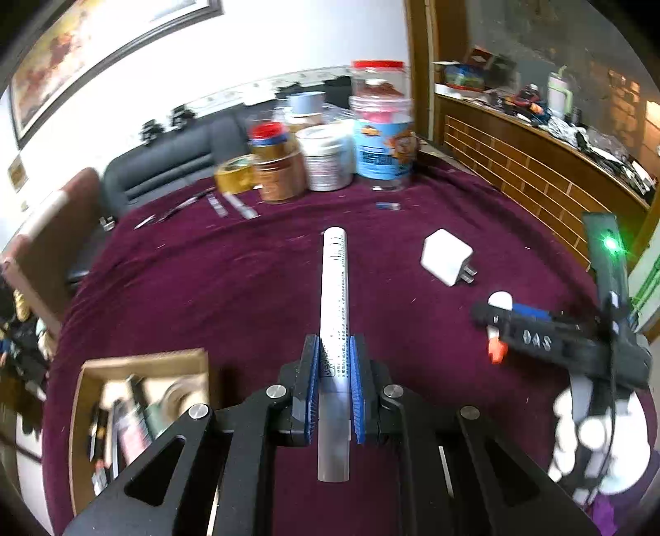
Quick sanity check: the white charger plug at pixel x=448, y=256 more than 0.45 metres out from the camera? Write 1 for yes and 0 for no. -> 0
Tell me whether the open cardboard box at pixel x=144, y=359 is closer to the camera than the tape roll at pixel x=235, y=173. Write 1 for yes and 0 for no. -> 1
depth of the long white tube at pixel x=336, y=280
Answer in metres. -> 0.139
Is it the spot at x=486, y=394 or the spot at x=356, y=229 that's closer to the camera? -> spot at x=486, y=394
